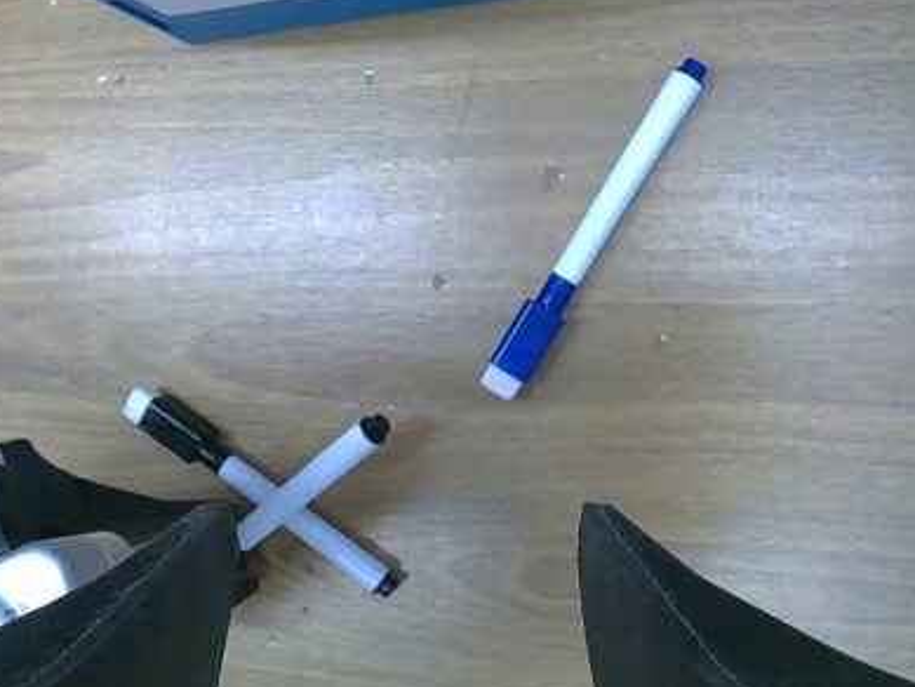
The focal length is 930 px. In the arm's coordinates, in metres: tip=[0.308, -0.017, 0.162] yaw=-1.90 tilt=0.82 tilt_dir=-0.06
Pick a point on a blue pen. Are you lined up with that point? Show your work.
Blue pen: at (537, 323)
Spot straight below the gripper: (549, 427)
Gap right in the image ≈ -0.002 m
Gap up in the image ≈ 0.032 m
Image right, in the arm's axes = (cos(yaw), sin(yaw)) = (cos(-1.90), sin(-1.90)) = (-0.323, -0.946)
Image up, in the arm's axes = (-sin(yaw), cos(yaw)) = (0.946, -0.323)
Move = gap right × image right + gap up × image up = -0.002 × (-0.323, -0.946) + 0.032 × (0.946, -0.323) = (0.031, -0.008) m
Target = tip + move = (0.308, -0.017) + (0.031, -0.008) = (0.339, -0.025) m
Distance to move = √(0.031² + (-0.008)²) = 0.032 m
Lined up (within 0.02 m)? 0.032 ≥ 0.02, so no
